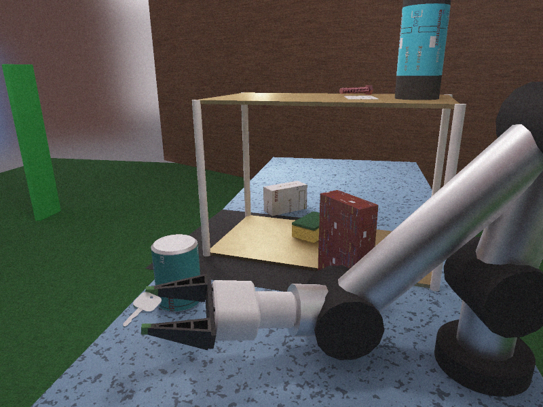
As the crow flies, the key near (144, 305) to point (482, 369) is 40.8 cm.
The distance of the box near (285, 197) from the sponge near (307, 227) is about 20.7 cm.
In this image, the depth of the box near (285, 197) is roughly 106.7 cm.
